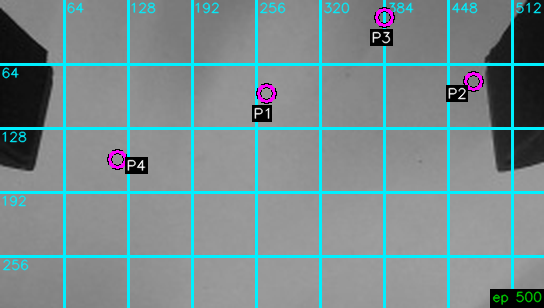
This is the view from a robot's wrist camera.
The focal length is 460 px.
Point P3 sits 128 millimetres from the camera.
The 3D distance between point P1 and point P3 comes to 43 millimetres.
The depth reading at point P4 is 176 millimetres.
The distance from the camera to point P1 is 149 millimetres.
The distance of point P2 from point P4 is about 127 millimetres.
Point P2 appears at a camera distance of 133 millimetres.
